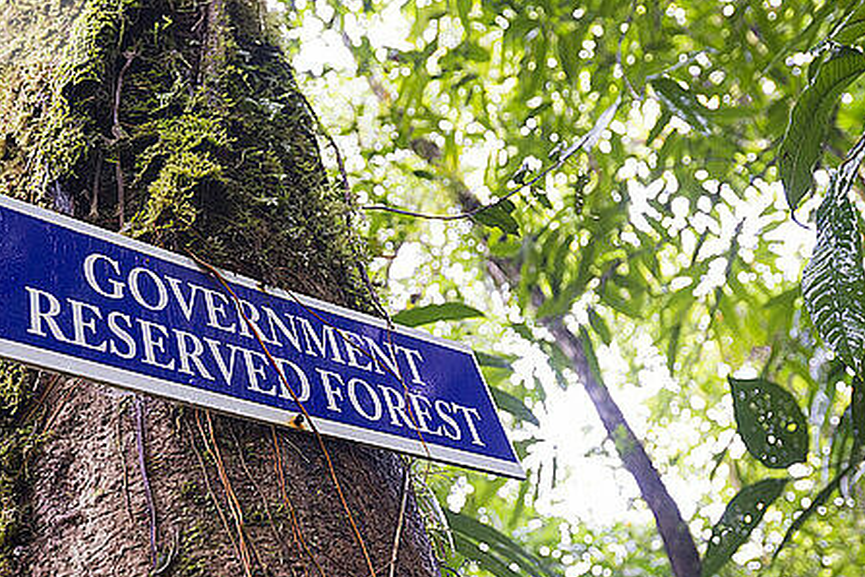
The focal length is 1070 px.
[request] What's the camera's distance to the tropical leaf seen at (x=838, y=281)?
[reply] Estimated at 45 inches.
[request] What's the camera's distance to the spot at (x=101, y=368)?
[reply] Estimated at 37 inches.
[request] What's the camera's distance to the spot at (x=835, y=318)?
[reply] Estimated at 45 inches.
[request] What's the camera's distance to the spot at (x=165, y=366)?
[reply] Estimated at 39 inches.
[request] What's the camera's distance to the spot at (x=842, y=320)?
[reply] Estimated at 45 inches.
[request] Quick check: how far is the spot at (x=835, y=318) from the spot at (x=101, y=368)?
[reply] I get 30 inches.
